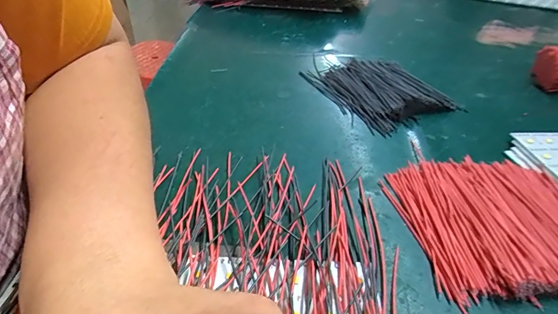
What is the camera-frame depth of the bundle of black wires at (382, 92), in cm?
43.8
